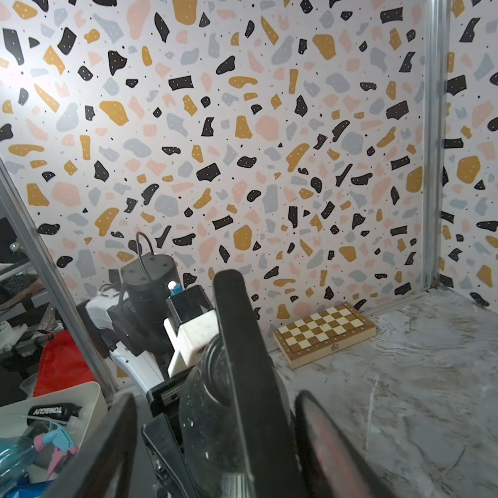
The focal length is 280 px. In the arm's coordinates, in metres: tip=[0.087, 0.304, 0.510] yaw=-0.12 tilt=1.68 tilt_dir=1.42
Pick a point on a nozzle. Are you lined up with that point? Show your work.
Nozzle: at (195, 339)
Going straight down, the gripper lands: below the image
Offset right in the image ≈ -0.027 m
Offset up in the image ≈ 0.096 m
Image right, in the arm's axes = (cos(yaw), sin(yaw)) = (cos(-0.12), sin(-0.12)) = (0.993, -0.120)
Image up, in the arm's axes = (-sin(yaw), cos(yaw)) = (0.120, 0.993)
Move = offset right * image right + offset up * image up = -0.027 * (0.993, -0.120) + 0.096 * (0.120, 0.993) = (-0.015, 0.099) m
Goal = tip + move = (0.087, 0.304) + (-0.015, 0.099) = (0.072, 0.403) m
Distance to move = sqrt((-0.015)^2 + 0.099^2) = 0.100 m
Lined up (within 0.02 m)? 0.100 >= 0.02, so no
